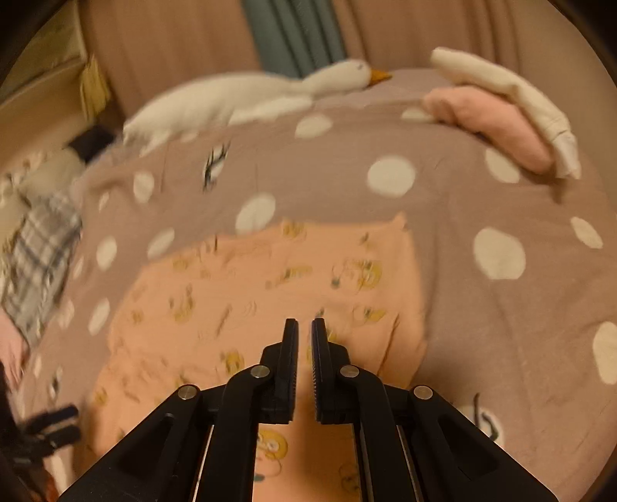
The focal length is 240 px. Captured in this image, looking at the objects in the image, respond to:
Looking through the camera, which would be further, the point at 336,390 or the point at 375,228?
the point at 375,228

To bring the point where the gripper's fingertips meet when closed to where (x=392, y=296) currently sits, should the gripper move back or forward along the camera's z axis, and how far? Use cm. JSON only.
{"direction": "forward", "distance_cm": 4.9}

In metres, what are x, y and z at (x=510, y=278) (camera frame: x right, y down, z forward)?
(0.195, 0.012, 0.167)

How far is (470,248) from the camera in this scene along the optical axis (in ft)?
0.671

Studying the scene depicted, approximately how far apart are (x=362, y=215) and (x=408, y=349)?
6.92 inches

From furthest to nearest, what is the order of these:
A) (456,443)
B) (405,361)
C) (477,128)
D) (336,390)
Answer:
(477,128)
(405,361)
(336,390)
(456,443)

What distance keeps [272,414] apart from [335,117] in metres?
0.455

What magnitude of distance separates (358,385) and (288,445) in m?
0.115

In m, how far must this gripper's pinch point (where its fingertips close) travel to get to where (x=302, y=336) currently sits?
0.050

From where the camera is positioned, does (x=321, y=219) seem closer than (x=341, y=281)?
No

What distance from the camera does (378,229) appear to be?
0.250 metres

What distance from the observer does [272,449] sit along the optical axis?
0.135 metres

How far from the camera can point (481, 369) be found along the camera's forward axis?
13.1 cm

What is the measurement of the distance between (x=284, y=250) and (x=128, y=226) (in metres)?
0.421

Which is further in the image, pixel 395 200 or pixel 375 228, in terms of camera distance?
pixel 395 200

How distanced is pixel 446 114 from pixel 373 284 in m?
0.309

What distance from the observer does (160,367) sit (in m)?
0.198

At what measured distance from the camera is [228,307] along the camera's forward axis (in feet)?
0.772

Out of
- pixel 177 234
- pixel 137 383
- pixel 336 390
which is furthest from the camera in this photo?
pixel 177 234

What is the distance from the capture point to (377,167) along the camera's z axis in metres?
0.311

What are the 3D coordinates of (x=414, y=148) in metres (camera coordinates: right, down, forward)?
(0.160, -0.176, 0.300)

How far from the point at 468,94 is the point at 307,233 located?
33.3 cm

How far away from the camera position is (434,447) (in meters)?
0.042

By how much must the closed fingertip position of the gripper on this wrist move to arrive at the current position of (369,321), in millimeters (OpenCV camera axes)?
(47, 6, 47)

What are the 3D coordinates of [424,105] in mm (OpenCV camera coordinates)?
(191, -263, 291)

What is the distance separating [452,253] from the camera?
0.682ft

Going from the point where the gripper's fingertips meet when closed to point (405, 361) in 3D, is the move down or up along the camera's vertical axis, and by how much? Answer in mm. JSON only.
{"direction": "down", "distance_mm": 29}
